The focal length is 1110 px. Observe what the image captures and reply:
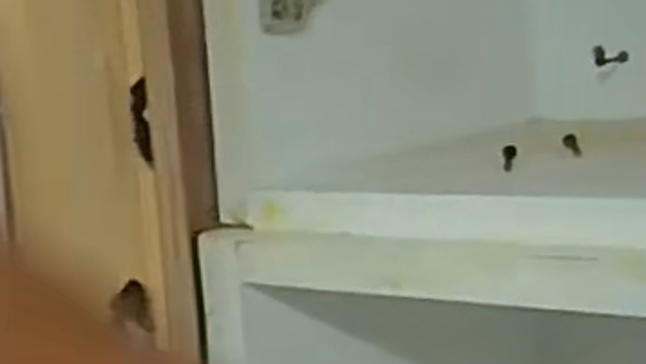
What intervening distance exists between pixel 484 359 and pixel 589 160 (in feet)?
0.909

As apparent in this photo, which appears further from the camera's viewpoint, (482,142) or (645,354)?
(645,354)

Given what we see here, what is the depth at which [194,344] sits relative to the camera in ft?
1.661

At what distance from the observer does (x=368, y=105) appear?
2.252 feet

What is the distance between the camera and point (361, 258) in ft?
1.558

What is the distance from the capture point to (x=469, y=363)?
2.615 ft

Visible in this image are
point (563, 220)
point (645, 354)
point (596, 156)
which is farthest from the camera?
point (645, 354)

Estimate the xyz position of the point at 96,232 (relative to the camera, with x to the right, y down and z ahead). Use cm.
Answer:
(-9.7, 2.2, 47.4)

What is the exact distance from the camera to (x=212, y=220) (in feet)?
1.733

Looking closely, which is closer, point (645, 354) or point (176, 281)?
point (176, 281)

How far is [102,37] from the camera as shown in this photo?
1.536 ft

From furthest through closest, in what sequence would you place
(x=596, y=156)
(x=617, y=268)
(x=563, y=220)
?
(x=596, y=156)
(x=563, y=220)
(x=617, y=268)

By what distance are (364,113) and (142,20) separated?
0.769 ft

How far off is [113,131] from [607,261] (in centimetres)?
20.9

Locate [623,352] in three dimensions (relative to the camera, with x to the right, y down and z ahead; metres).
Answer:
(0.206, 0.116, 0.771)

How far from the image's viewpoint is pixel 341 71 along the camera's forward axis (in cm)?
68.5

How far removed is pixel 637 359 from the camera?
766 millimetres

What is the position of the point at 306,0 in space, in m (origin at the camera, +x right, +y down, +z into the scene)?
(-0.008, -0.088, 0.538)

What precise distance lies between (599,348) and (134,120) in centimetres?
43.0

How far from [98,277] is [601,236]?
21.0 cm

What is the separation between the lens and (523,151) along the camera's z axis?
1.908 feet

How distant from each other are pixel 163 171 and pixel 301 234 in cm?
6.7

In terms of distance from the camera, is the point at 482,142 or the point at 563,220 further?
the point at 482,142
